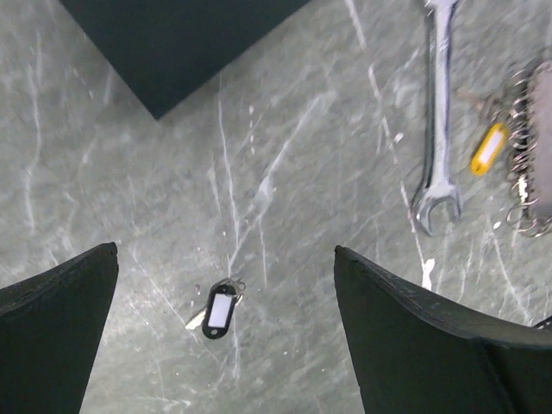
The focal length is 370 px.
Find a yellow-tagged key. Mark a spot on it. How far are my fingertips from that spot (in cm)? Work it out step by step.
Where the fingertips would meet: pixel (224, 253), depth ~ 14.9 cm
Yellow-tagged key: pixel (488, 148), depth ~ 32.6 cm
Forward = object depth - fingertip depth = 32.6 - 14.9 = 17.7 cm
Right of the fingertips ~ 22.6 cm
Down from the fingertips ~ -7.1 cm
Total distance = sqrt(forward**2 + right**2 + down**2) = sqrt(17.7**2 + 22.6**2 + (-7.1)**2) = 29.6 cm
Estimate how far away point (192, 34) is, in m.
0.232
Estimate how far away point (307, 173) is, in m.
0.296
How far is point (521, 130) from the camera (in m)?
0.333
